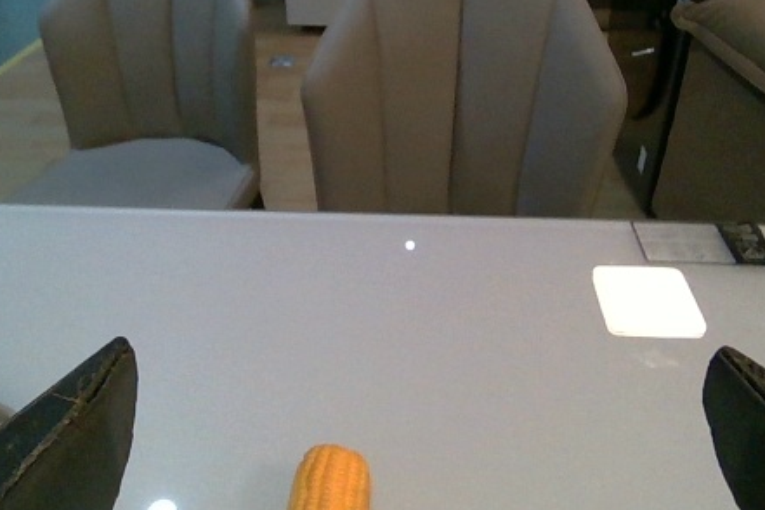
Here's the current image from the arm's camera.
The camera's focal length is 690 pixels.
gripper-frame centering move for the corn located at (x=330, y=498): 2.8 centimetres left; 28.6 centimetres down.
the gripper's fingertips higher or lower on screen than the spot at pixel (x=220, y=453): Higher.
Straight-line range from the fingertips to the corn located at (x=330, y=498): 34.8 centimetres.
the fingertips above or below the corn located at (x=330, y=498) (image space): Above.
